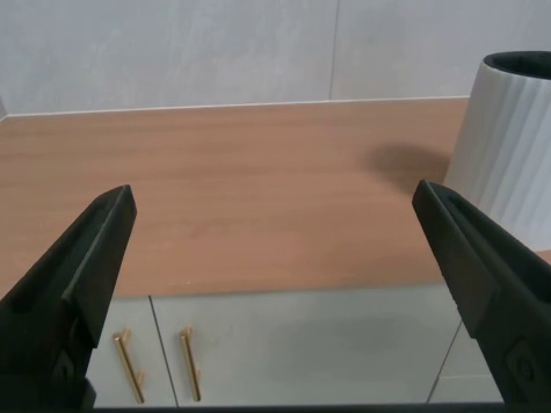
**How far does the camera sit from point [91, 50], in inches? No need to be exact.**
It's roughly 30 in from the lens.

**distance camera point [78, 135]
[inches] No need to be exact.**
28 in.

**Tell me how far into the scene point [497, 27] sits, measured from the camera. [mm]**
Close to 847 mm.

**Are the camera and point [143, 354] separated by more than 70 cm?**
nope

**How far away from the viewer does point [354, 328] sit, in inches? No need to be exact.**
It's about 18 in away.

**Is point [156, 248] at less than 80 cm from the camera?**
yep

